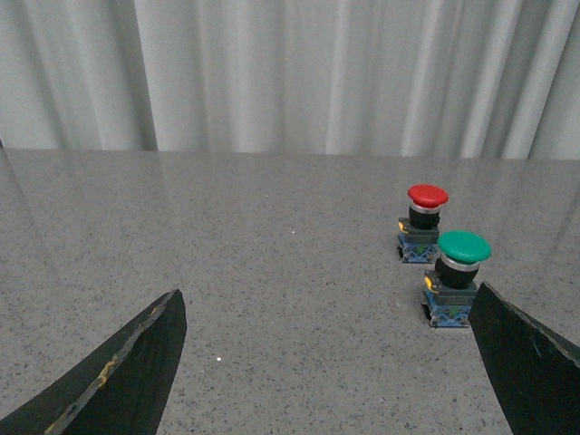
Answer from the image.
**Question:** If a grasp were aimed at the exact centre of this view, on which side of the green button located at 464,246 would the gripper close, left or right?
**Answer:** left

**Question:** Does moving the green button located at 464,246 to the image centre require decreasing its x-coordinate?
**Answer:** yes

